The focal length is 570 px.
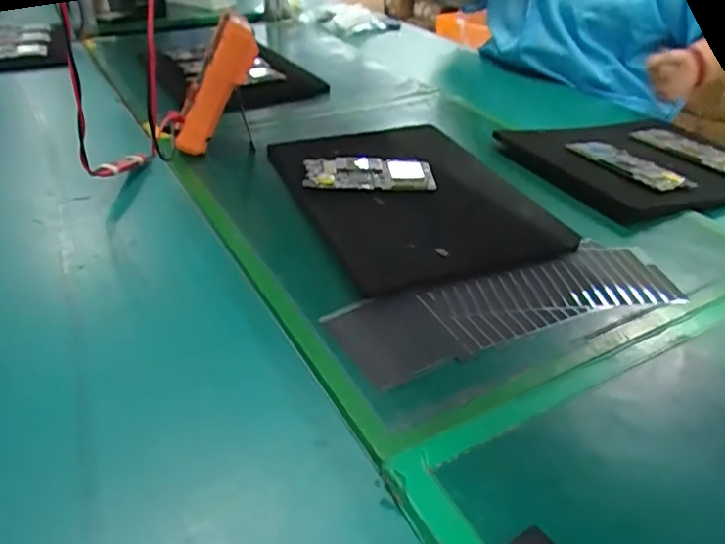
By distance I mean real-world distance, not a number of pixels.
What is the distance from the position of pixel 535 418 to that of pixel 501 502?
3.13 inches

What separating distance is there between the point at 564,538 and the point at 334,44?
86.9cm

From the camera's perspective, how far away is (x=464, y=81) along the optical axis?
1.062m

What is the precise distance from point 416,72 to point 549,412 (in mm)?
876

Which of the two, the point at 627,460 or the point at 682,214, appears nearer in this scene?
the point at 627,460

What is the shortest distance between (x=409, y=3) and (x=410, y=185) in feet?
6.483

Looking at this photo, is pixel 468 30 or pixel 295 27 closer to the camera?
pixel 295 27

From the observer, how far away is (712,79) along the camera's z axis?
3.838ft

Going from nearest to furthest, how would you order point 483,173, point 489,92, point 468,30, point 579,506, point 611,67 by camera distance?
point 579,506, point 483,173, point 611,67, point 489,92, point 468,30

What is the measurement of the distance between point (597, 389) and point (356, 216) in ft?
0.961

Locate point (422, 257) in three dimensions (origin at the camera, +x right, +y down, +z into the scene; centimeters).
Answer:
(5.6, -1.4, 54.4)

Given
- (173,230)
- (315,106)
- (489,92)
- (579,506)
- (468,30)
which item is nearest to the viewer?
(579,506)

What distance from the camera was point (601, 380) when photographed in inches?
17.49

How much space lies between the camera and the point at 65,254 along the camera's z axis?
56.8 centimetres

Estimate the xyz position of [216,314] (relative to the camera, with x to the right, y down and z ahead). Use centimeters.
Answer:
(-17.6, 5.1, 68.7)

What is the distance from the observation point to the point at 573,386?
1.435 ft

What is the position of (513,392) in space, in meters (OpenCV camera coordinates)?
(0.112, 0.090, 0.428)

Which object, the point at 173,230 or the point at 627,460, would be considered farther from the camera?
the point at 173,230

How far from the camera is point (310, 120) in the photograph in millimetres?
795

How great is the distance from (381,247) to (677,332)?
0.268m

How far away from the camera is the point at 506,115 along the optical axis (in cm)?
101.7

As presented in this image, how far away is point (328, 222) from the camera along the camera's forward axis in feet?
2.005

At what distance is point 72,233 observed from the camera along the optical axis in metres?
0.602
